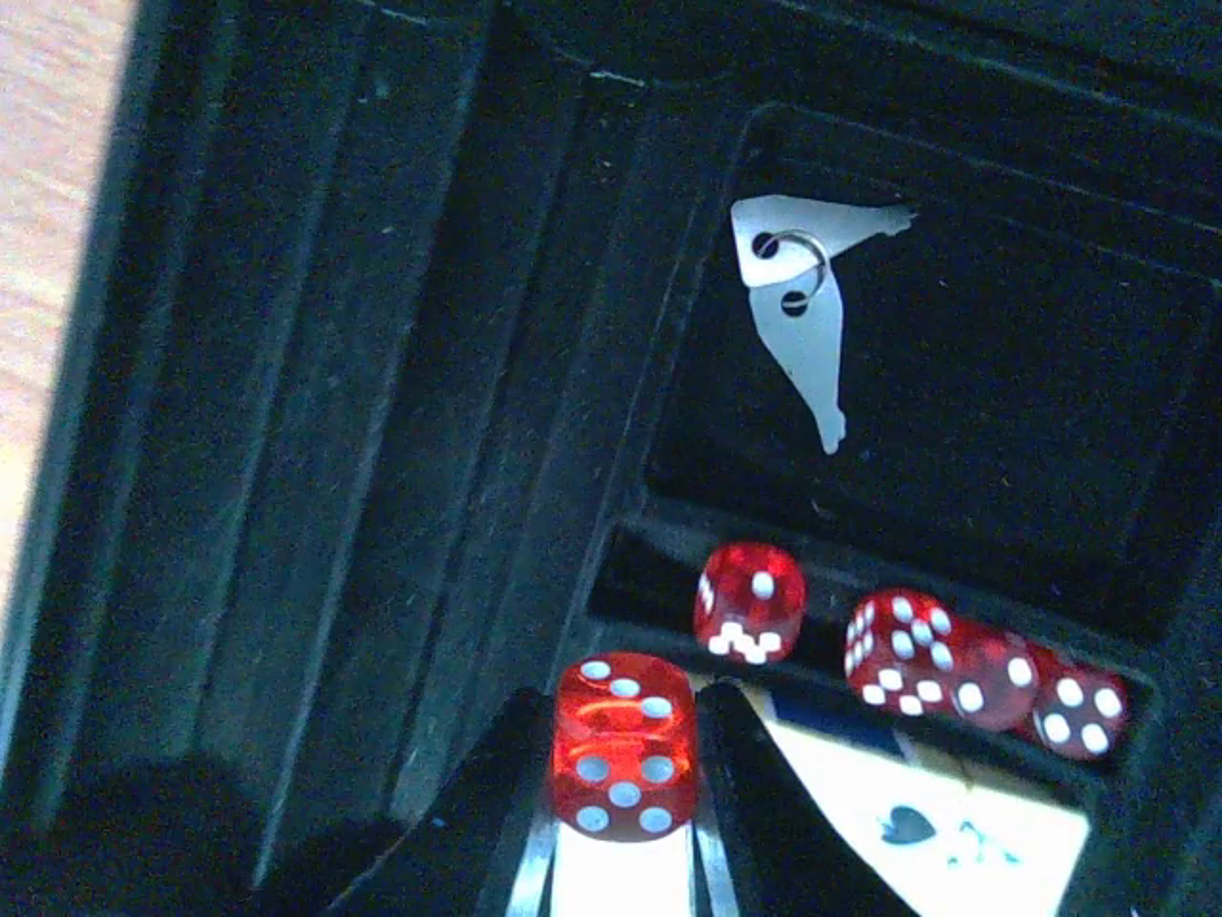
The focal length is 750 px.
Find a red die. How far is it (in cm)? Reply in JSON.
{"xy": [621, 778], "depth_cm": 8.6}
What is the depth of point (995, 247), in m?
0.14
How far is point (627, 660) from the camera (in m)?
0.10
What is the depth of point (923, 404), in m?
0.14
